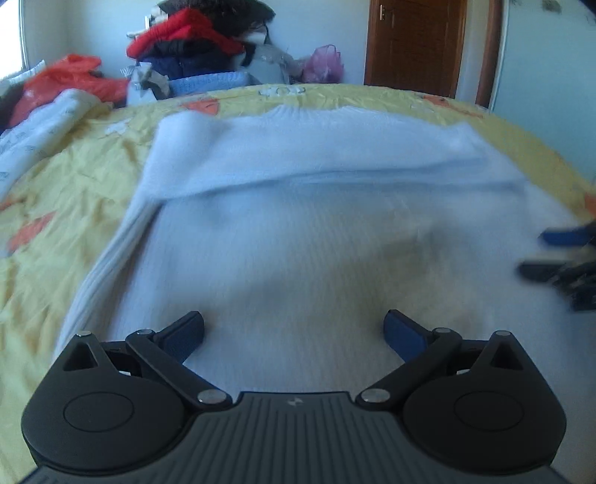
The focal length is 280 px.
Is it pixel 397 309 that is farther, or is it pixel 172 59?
pixel 172 59

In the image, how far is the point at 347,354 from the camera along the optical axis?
127 mm

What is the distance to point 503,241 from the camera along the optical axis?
0.615 feet

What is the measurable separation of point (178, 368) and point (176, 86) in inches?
33.69

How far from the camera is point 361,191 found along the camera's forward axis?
0.227m

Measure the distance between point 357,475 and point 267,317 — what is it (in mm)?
108

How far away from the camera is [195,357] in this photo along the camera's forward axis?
4.90 inches

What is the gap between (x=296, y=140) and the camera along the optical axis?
276mm

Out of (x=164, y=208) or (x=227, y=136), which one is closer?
(x=164, y=208)

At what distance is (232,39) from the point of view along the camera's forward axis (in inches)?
51.39

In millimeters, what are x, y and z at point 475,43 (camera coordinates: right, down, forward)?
(1499, -1707, 1454)

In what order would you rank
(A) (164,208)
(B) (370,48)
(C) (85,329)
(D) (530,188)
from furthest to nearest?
1. (B) (370,48)
2. (D) (530,188)
3. (A) (164,208)
4. (C) (85,329)

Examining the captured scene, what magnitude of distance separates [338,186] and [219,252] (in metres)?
0.117

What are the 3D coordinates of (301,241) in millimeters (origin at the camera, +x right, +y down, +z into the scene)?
(4, -5, 182)

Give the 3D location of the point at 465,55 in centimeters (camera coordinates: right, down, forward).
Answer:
(146.4, -166.8, 162.6)

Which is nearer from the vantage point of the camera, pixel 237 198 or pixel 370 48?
pixel 237 198

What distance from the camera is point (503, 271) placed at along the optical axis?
0.537 ft

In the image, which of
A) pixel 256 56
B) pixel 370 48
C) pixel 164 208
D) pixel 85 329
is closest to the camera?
pixel 85 329

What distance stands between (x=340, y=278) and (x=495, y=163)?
11.06 inches

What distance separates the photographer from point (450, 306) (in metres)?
0.144

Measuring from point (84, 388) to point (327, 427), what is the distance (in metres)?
0.062

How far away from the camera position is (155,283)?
0.506 feet

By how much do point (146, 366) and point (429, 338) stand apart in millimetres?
99
